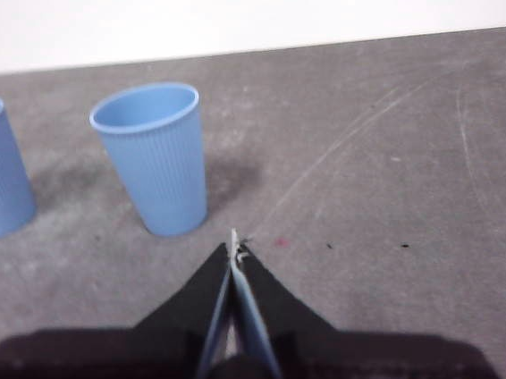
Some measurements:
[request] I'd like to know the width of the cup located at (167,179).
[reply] 68 millimetres
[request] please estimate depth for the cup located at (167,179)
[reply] 300 millimetres
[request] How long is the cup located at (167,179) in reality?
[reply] 124 millimetres
